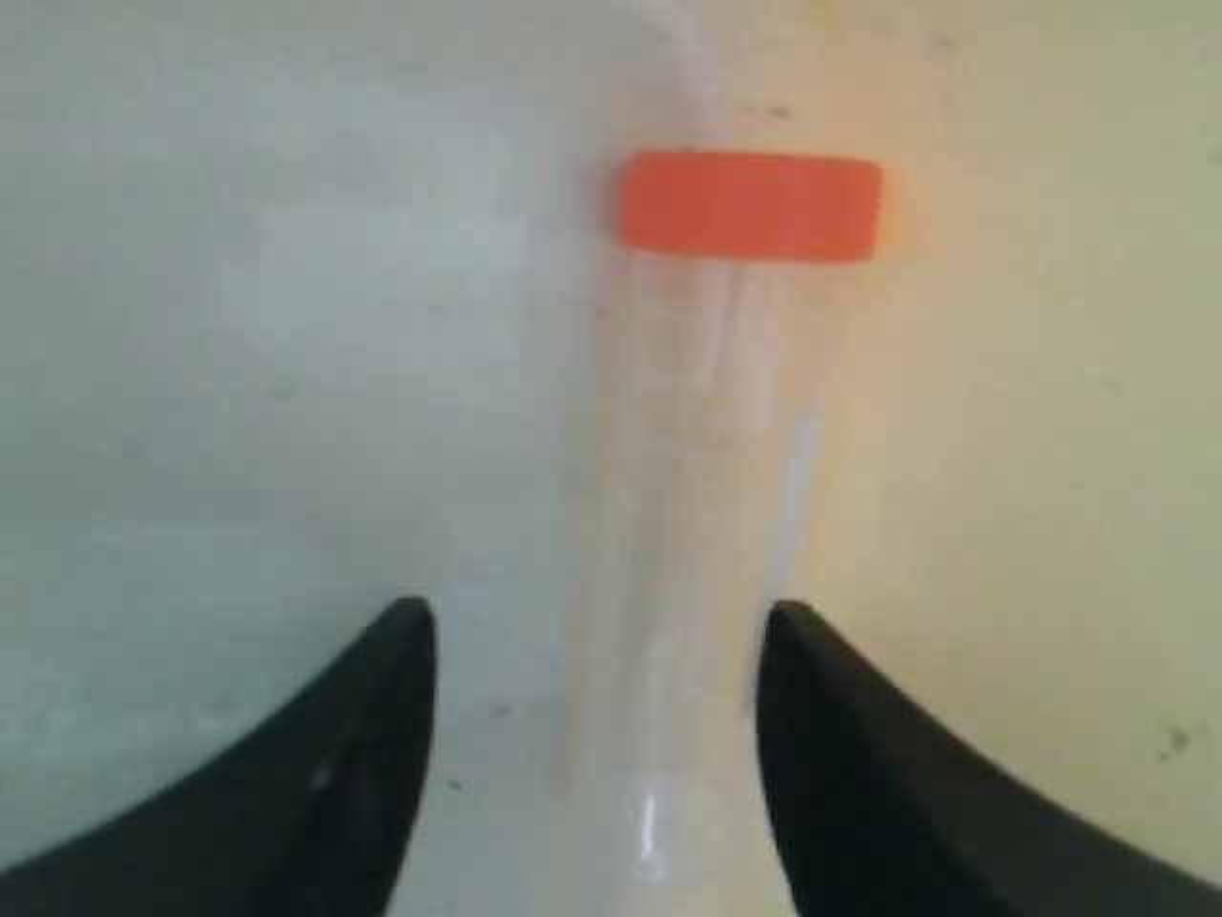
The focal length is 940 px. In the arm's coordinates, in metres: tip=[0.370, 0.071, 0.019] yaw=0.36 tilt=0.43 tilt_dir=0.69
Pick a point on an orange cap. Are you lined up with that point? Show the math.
Orange cap: at (690, 201)
Where the gripper would land: (547, 607)
Gap right in the image: about 0.011 m
Gap up in the image: about 0.059 m
Image right, in the arm's axes = (cos(yaw), sin(yaw)) = (cos(0.36), sin(0.36)) = (0.936, 0.352)
Image up, in the arm's axes = (-sin(yaw), cos(yaw)) = (-0.352, 0.936)
Move = gap right * image right + gap up * image up = 0.011 * (0.936, 0.352) + 0.059 * (-0.352, 0.936) = (-0.010, 0.059) m
Goal = tip + move = (0.370, 0.071) + (-0.010, 0.059) = (0.360, 0.130) m
Distance to move = sqrt((-0.010)^2 + 0.059^2) = 0.060 m
Lined up (within 0.02 m)? 0.060 >= 0.02, so no
